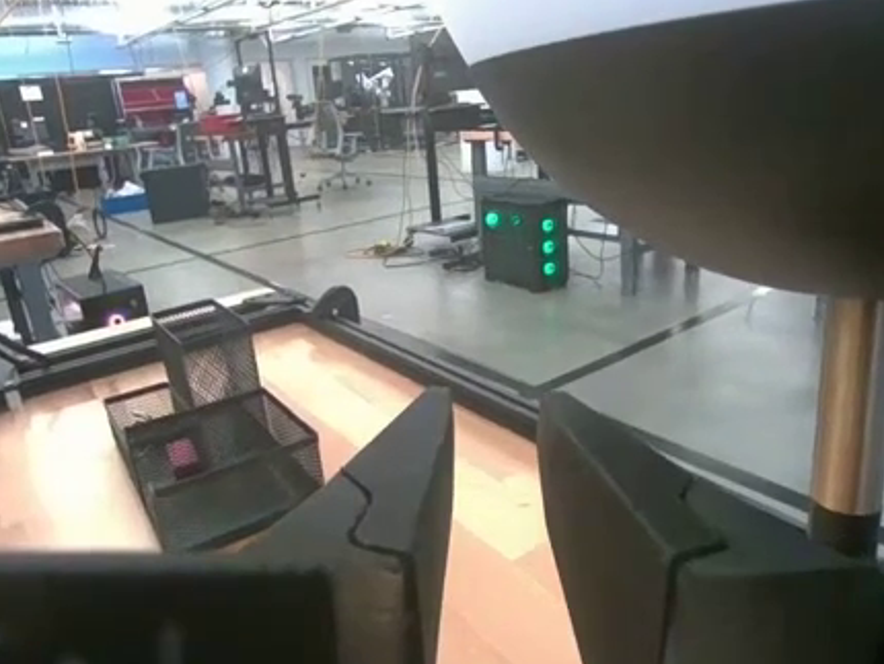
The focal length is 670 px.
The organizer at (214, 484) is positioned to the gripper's left.
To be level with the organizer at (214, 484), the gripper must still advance 27 cm.
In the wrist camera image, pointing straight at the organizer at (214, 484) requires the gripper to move down.
